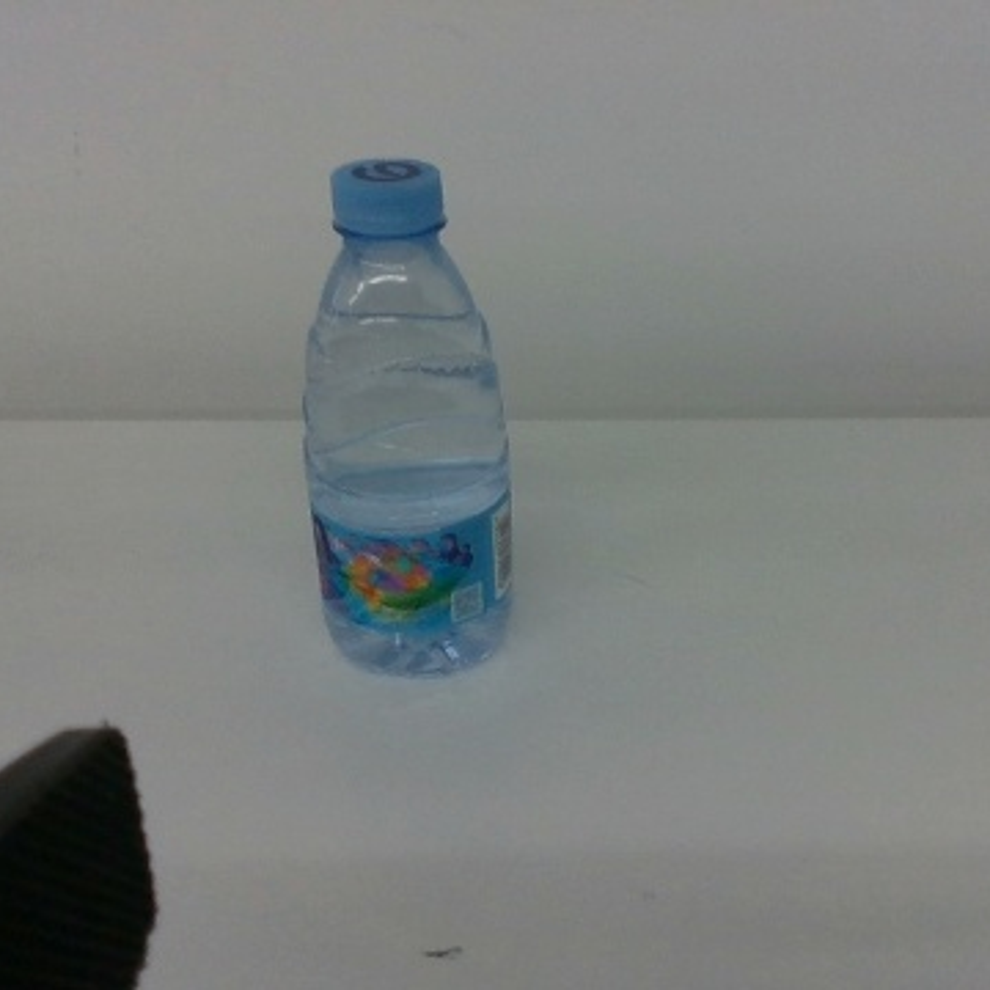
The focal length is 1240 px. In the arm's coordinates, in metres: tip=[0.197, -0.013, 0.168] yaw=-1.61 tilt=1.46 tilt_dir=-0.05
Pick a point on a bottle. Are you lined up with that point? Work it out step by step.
Bottle: at (402, 402)
Where the gripper would land if lowered vertically: below the picture
Gap right in the picture ~ -0.056 m
Gap up in the picture ~ 0.244 m
Picture right, in the arm's axes = (cos(yaw), sin(yaw)) = (cos(-1.61), sin(-1.61)) = (-0.039, -0.999)
Picture up, in the arm's axes = (-sin(yaw), cos(yaw)) = (0.999, -0.039)
Move = gap right * picture right + gap up * picture up = -0.056 * (-0.039, -0.999) + 0.244 * (0.999, -0.039) = (0.246, 0.046) m
New position = tip + move = (0.197, -0.013) + (0.246, 0.046) = (0.443, 0.033) m
Length of the move = sqrt(0.246**2 + 0.046**2) = 0.250 m
Lined up (within 0.02 m)? 0.250 >= 0.02, so no
